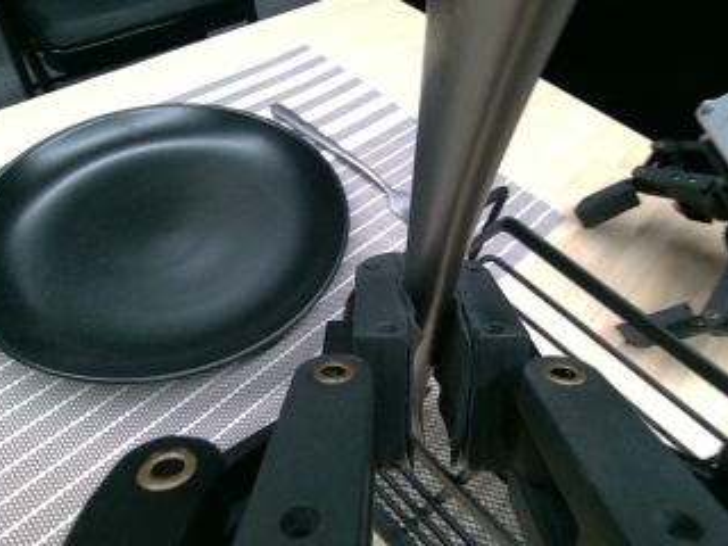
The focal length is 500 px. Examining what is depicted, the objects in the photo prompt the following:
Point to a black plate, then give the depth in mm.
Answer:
[153,235], 300 mm

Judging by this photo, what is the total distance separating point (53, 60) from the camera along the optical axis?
816 mm

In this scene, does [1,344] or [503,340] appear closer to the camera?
[503,340]

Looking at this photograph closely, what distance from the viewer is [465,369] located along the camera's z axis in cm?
8.1

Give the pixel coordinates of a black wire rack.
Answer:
(599, 290)

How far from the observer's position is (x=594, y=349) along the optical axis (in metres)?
0.286

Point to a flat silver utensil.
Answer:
(469, 137)

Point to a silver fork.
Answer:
(337, 153)

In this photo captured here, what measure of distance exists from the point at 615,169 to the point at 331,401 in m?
0.395

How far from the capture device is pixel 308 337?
275mm

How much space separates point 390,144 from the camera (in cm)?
38.0

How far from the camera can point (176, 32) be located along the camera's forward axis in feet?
2.982

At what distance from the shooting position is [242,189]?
326mm

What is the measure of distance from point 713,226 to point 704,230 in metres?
0.011

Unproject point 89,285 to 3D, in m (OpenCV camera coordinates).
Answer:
(-0.151, 0.007, 0.275)

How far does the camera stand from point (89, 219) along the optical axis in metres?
0.301

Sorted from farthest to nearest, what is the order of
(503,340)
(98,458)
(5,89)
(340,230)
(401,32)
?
(5,89) > (401,32) > (340,230) > (98,458) > (503,340)

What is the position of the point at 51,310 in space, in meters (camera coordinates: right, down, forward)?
(-0.164, 0.020, 0.262)

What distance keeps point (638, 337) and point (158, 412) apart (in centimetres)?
26.1
